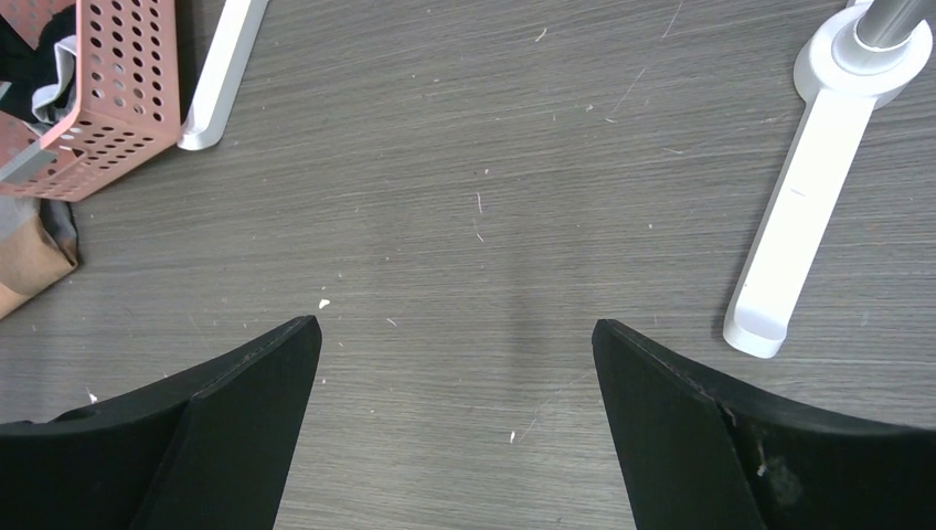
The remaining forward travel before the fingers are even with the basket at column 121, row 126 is 25.6 cm.
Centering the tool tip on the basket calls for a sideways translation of 27.3 cm to the left.
